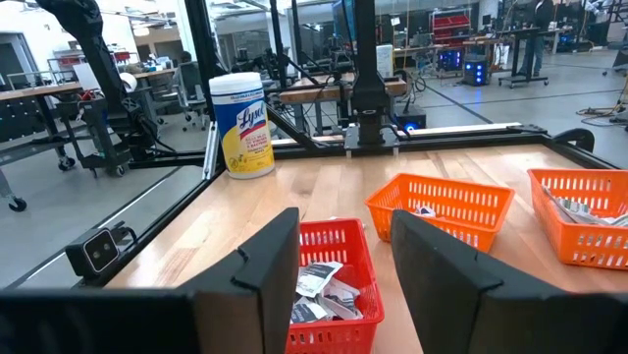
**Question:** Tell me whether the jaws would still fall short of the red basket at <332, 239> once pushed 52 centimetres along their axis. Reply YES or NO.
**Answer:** NO

